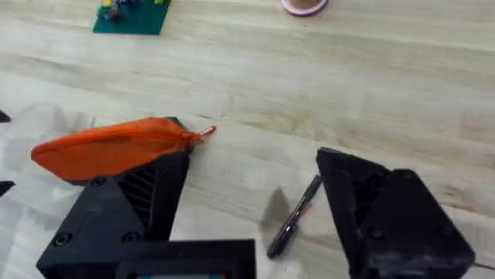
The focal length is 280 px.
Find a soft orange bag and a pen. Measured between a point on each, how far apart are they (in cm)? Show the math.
Soft orange bag: pixel (100, 151), depth ≈ 41.1 cm
Pen: pixel (289, 228), depth ≈ 37.9 cm
Difference across the image ≈ 28.8 cm
Depth difference = 41.1 − 37.9 = 3.2 cm
Total distance = √(difference across the image² + depth difference²) = √(28.8² + 3.2²) = 29.0 cm
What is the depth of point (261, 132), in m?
0.438
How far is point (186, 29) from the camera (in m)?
0.538
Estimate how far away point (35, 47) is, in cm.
62.4
